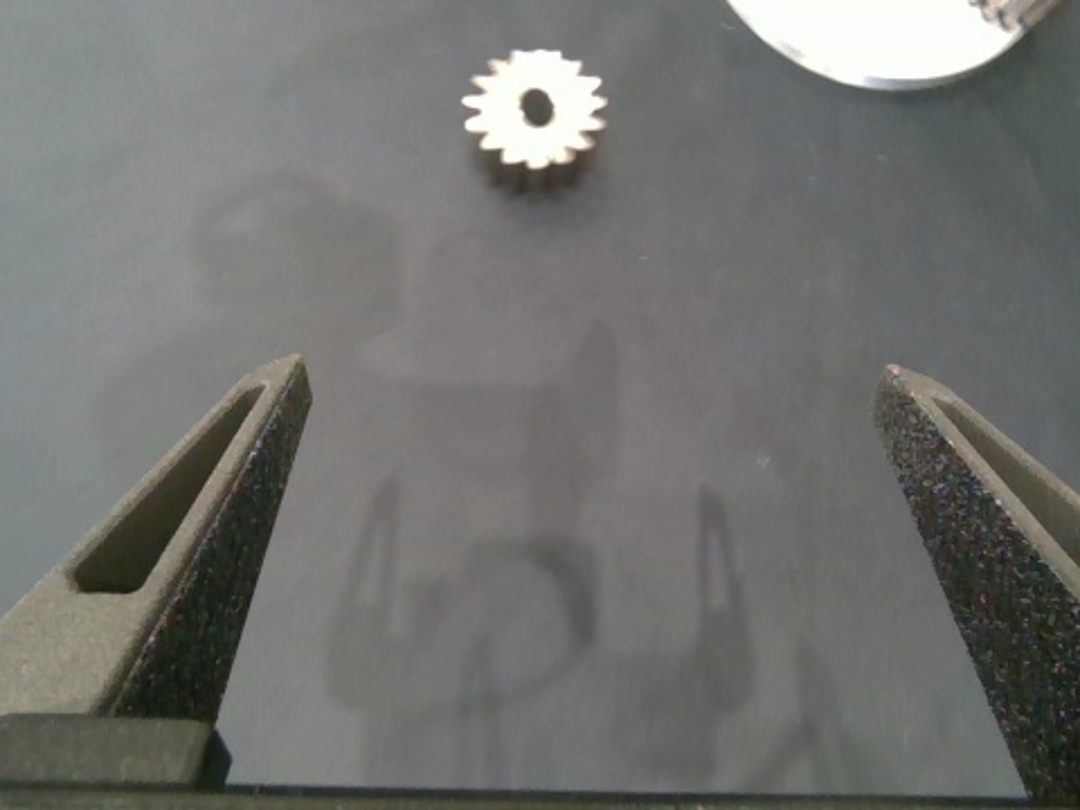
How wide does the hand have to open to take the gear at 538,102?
0.042 metres

